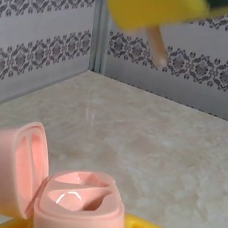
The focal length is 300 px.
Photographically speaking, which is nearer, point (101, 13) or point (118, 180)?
point (118, 180)

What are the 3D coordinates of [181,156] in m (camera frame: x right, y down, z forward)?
(0.116, 0.075, 0.535)

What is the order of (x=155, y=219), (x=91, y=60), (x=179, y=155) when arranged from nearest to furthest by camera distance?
(x=155, y=219) → (x=179, y=155) → (x=91, y=60)

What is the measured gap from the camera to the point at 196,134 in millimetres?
615

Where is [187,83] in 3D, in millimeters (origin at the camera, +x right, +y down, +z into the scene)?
(183, -77, 780)

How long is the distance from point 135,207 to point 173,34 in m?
0.49

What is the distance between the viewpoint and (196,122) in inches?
25.96

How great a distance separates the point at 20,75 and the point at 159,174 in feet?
1.30

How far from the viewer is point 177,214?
1.347ft

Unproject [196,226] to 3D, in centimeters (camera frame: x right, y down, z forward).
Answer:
(10.6, 14.6, 39.5)

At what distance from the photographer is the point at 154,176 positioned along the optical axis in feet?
1.56

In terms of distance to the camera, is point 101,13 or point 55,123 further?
point 101,13

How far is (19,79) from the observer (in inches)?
26.64

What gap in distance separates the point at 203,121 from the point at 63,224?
0.64m

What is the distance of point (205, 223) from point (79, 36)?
57.9 cm

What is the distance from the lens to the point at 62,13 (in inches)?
28.43

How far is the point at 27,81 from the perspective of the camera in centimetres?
70.1

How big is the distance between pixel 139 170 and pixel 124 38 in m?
0.46

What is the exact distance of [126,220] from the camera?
0.262ft

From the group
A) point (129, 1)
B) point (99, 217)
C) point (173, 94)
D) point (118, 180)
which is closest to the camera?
point (99, 217)

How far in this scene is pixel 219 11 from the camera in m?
0.10

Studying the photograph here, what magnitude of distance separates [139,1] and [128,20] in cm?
1.0

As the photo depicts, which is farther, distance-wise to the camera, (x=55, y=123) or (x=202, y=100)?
(x=202, y=100)
